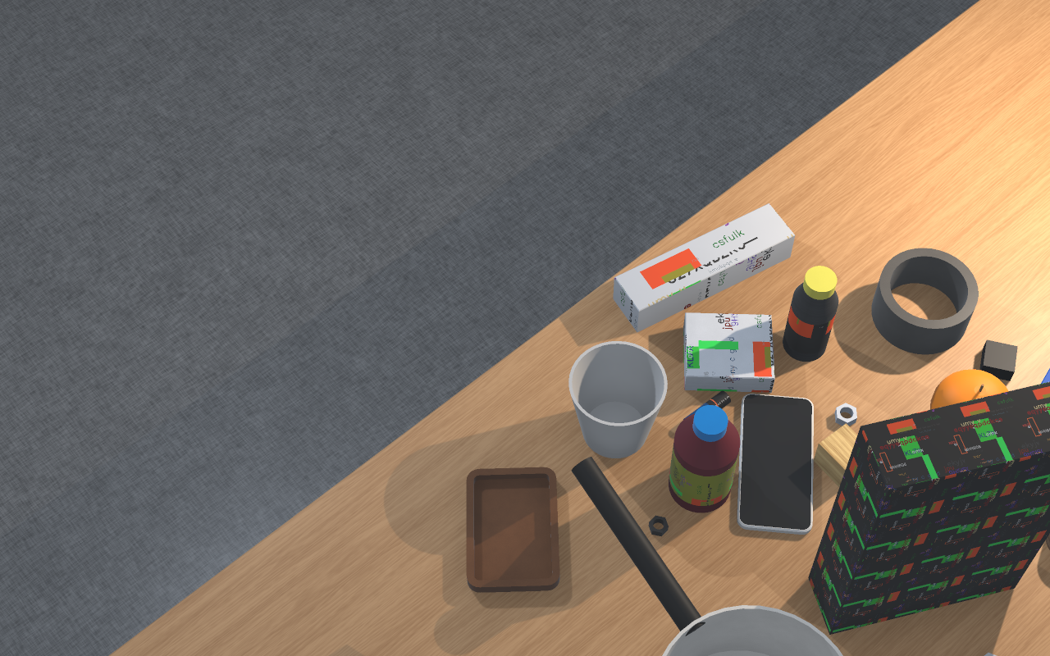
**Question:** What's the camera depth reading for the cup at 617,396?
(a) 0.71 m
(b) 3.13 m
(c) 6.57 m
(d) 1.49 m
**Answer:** (d) 1.49 m

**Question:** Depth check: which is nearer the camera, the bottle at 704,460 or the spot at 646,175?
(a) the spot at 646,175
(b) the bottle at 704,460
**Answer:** (b) the bottle at 704,460

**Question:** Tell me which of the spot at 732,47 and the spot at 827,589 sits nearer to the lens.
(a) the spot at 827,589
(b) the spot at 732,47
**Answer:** (a) the spot at 827,589

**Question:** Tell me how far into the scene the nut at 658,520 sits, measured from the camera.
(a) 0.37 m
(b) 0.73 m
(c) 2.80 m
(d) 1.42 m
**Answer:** (d) 1.42 m

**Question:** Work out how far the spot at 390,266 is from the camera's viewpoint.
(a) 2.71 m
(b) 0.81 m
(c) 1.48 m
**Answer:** (a) 2.71 m

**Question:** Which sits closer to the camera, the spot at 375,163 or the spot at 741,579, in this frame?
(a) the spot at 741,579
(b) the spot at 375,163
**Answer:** (a) the spot at 741,579

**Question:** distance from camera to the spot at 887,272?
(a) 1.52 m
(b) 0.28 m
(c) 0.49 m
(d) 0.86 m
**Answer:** (a) 1.52 m

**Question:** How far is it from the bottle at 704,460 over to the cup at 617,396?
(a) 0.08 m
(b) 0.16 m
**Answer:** (b) 0.16 m

